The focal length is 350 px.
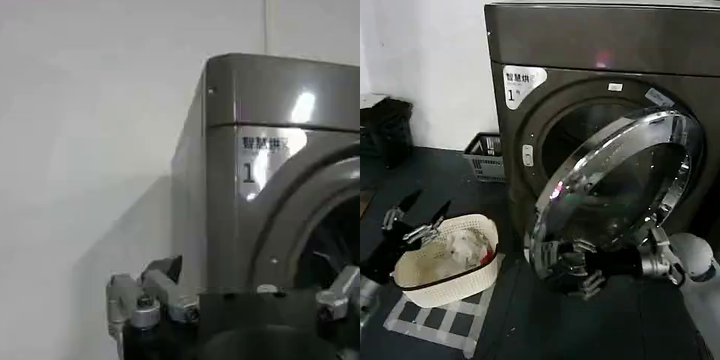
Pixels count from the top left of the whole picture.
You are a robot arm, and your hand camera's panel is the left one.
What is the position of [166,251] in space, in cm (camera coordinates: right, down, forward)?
(-4.5, 25.9, 128.0)

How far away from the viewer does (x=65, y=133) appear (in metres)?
1.346

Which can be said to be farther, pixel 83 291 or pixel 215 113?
pixel 83 291

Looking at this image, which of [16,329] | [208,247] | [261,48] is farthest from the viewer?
[261,48]

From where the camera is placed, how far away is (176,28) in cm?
152.9

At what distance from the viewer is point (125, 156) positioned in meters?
1.354

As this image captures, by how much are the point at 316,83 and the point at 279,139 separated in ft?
0.445

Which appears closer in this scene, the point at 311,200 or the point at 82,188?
the point at 311,200

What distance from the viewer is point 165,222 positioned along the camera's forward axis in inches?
51.42

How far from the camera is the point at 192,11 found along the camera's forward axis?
1.561 m

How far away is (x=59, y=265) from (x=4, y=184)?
13.21 inches

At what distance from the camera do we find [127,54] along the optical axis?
1.465 m

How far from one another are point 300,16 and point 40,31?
46.35 inches

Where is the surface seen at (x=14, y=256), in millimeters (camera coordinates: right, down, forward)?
(-532, 249, 1214)

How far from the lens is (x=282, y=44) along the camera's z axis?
1.594 m

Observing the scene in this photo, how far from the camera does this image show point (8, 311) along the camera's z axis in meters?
1.172

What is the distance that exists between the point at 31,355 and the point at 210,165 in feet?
3.117
